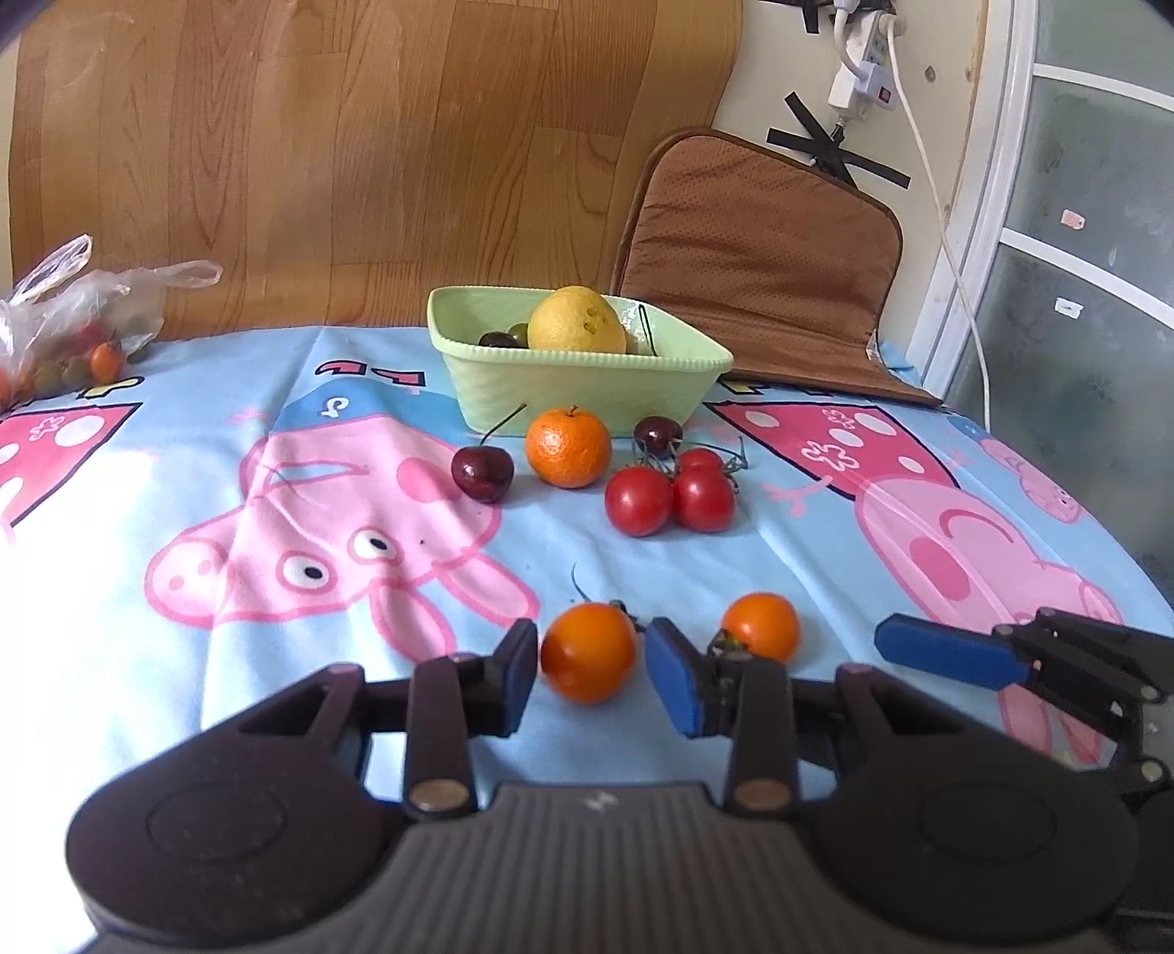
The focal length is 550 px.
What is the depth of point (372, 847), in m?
0.047
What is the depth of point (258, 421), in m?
0.262
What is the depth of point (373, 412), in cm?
28.5
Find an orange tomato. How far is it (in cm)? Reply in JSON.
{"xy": [588, 652], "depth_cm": 14.9}
